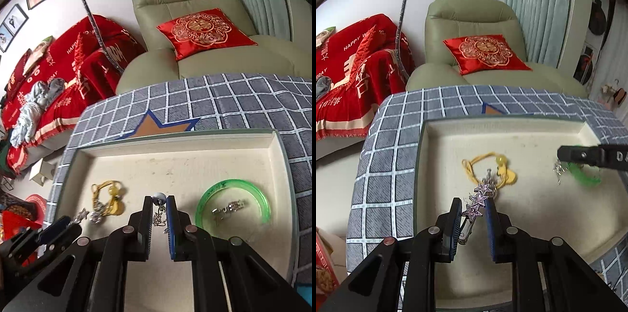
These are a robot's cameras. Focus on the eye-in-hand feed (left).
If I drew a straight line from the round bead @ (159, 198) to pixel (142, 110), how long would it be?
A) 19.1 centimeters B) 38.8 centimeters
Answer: A)
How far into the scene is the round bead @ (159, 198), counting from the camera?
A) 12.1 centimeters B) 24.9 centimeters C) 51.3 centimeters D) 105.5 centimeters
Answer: A)
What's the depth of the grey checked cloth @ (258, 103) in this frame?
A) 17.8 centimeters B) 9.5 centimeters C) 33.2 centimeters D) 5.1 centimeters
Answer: A)
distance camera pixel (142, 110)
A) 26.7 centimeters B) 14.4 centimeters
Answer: A)
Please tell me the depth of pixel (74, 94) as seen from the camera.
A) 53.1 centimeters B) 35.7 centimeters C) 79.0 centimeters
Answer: C)
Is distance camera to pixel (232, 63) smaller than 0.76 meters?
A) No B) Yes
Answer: B)
